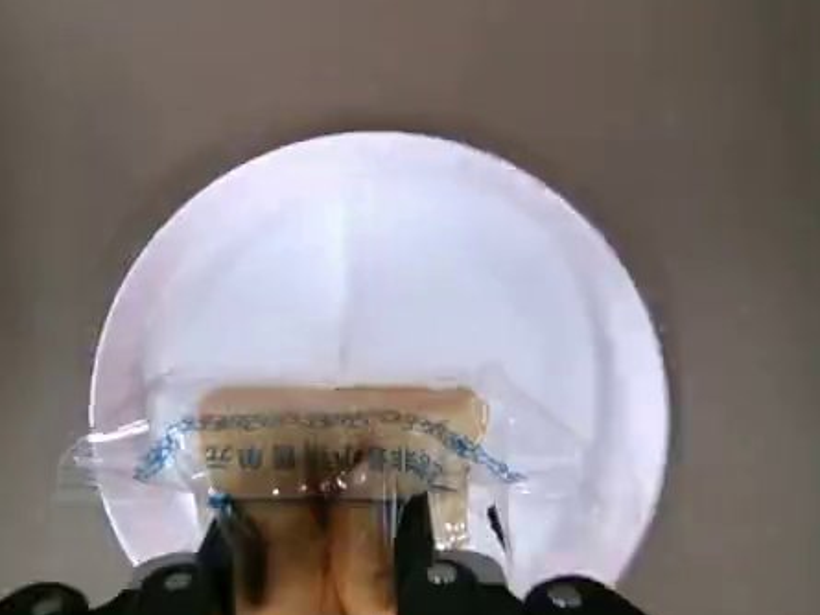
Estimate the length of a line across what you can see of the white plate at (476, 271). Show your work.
True size ≈ 17.7 cm
Opposite edges: (153, 238), (667, 434)
Size in the image = sqrt((667 - 153)^2 + (434 - 238)^2) = 550 px
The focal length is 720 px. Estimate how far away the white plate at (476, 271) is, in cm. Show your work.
Distance = focal length * true size / size in the image = 720 * 17.7 / 550 = 23.2 cm
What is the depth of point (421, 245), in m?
0.238
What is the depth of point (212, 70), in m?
0.244
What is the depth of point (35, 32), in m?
0.245
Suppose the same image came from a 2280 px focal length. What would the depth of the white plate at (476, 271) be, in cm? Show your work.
Distance = focal length * true size / size in the image = 2280 * 17.7 / 550 = 73.4 cm
